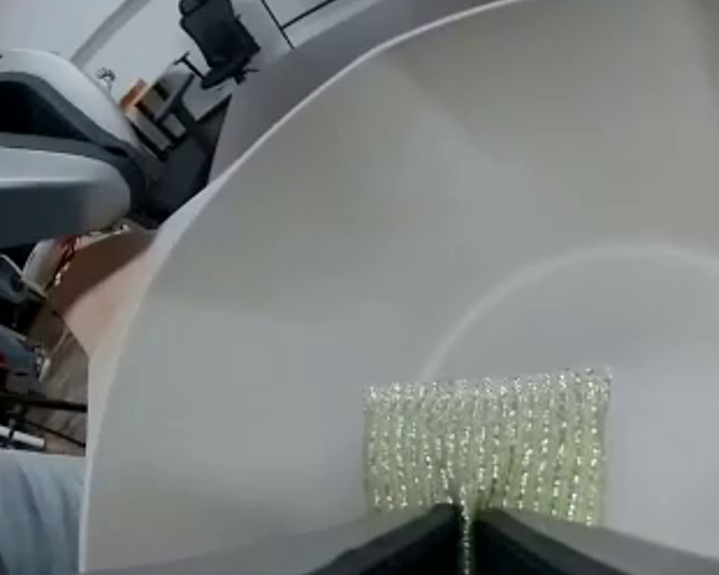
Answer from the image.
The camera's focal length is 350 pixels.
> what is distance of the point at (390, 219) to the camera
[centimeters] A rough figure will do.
16 cm
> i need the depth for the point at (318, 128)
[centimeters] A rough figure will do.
14 cm
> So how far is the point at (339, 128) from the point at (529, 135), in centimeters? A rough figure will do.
8 cm
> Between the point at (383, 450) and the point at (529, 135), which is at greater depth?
the point at (529, 135)
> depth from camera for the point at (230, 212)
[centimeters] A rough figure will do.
14 cm
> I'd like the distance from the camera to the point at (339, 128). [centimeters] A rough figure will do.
14 cm
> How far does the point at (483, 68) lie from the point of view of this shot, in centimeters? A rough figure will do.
13 cm
